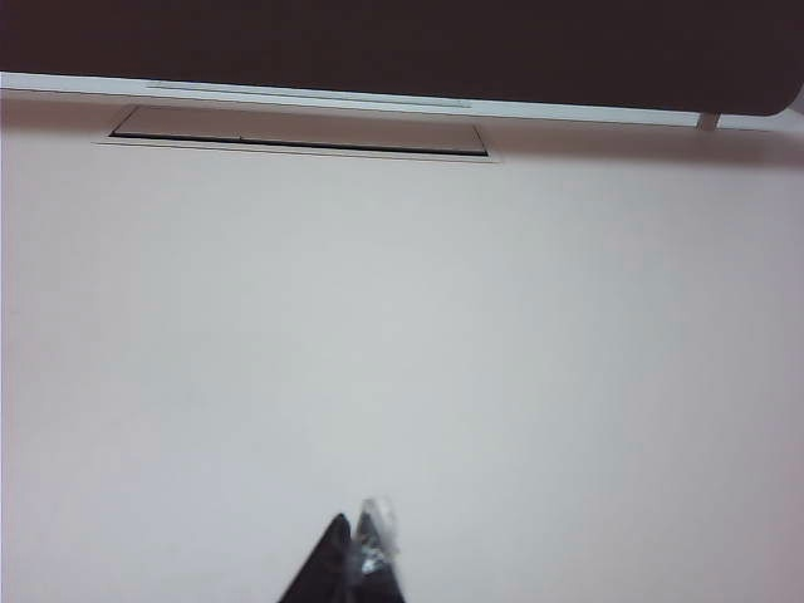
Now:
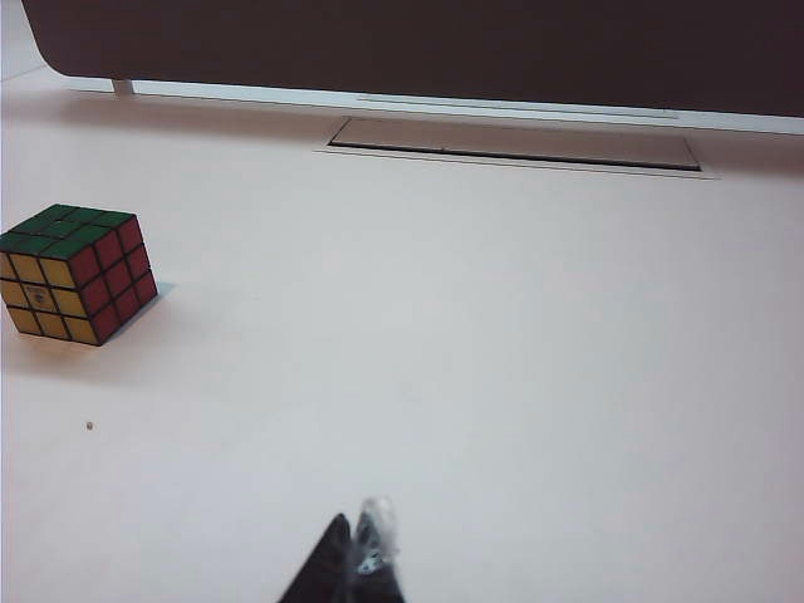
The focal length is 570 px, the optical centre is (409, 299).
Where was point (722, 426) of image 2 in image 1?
[495, 385]
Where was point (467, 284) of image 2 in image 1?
[264, 276]
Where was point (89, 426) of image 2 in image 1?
out of view
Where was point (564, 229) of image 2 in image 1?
[363, 215]
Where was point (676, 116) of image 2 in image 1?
[467, 105]
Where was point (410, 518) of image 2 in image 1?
[193, 522]
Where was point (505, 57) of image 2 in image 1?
[299, 45]
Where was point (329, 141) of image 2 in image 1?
[112, 131]
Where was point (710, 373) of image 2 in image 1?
[487, 339]
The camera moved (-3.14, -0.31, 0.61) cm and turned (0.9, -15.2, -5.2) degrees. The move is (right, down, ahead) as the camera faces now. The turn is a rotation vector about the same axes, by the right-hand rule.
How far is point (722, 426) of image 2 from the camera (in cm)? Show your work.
Same point in image 1: (495, 385)
Lens distortion: small
Without the rotation = (495, 385) rotated by (-0.9, 15.2, 5.2) degrees = (651, 417)
Shift in x = 651 - 722 = -71 px
Pixels from centre = 651 - 409 = 242 px
Depth = (focal length * move right - pixels from centre * move ahead) / shift = (570 * (-3.14) - 242 * 0.61) / (-71) = (-1789.8 - 147.62) / (-71) = -1937.42 / (-71) = 27.3 cm
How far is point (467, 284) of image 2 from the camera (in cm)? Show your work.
Same point in image 1: (264, 276)
Lens distortion: small
Without the rotation = (264, 276) rotated by (-0.9, 15.2, 5.2) degrees = (420, 280)
Shift in x = 420 - 467 = -47 px
Pixels from centre = 420 - 409 = 11 px
Depth = (focal length * move right - pixels from centre * move ahead) / shift = (570 * (-3.14) - 11 * 0.61) / (-47) = (-1789.8 - 6.71) / (-47) = -1796.51 / (-47) = 38.2 cm
